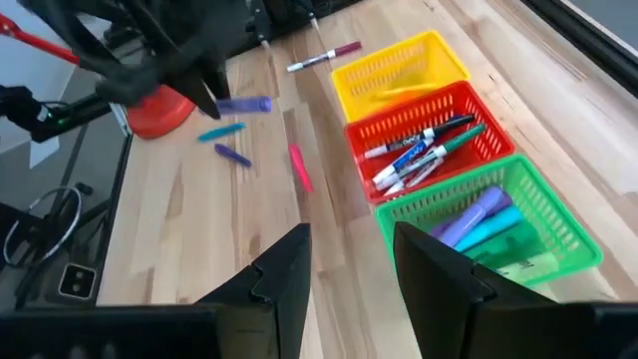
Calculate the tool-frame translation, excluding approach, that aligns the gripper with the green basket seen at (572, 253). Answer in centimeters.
It's 19.5 cm right and 9.6 cm down in the gripper's frame.

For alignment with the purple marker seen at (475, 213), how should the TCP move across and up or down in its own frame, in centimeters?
You'd move 13.4 cm right and 8.5 cm down.

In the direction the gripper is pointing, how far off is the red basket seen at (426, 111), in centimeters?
Approximately 29.9 cm.

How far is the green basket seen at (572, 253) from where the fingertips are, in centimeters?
Roughly 25.4 cm.

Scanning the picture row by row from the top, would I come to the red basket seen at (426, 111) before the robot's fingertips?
Yes.

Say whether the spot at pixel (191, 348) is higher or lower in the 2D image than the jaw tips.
In the 2D image, the spot at pixel (191, 348) appears lower than the jaw tips.

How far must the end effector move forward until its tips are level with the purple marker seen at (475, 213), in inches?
About 7.2 in, forward only.

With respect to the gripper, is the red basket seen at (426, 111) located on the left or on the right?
Pretty sure it's right.

